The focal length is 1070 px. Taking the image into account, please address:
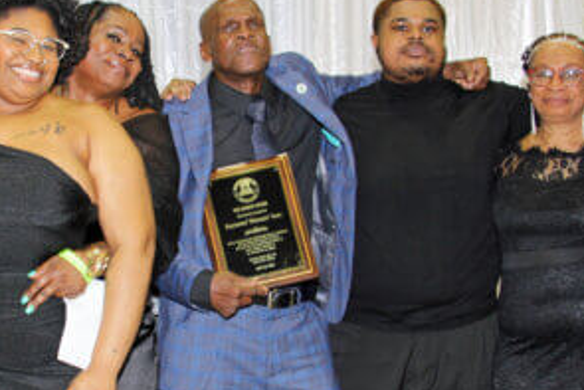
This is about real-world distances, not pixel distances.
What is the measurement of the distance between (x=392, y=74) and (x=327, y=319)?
81 centimetres

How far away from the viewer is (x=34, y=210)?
2412 mm

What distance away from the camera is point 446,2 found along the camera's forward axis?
6.13 meters

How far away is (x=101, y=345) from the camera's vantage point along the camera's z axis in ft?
8.12

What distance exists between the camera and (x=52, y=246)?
246cm

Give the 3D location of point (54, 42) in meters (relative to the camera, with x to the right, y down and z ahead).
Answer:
(-0.56, -0.36, 2.51)

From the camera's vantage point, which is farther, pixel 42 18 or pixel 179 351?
pixel 179 351

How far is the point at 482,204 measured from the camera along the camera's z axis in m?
3.41

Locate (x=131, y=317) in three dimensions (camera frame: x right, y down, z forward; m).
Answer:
(-0.38, 0.29, 2.50)

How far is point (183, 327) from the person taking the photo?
316 centimetres

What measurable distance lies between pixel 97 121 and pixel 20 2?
1.08 ft

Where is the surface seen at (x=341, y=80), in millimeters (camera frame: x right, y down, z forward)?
(161, -382, 3697)

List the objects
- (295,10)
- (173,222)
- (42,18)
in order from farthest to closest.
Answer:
(295,10)
(173,222)
(42,18)

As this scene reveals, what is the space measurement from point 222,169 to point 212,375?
2.00 feet

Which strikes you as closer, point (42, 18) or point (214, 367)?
point (42, 18)

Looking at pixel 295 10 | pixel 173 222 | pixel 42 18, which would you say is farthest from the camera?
pixel 295 10

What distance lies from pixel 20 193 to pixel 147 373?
85cm

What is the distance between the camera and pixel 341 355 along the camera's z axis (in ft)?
11.2

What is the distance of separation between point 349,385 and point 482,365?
41 centimetres

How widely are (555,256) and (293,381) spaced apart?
0.87 meters

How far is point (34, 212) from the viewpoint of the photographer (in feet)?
7.92

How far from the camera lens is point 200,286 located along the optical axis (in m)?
3.08
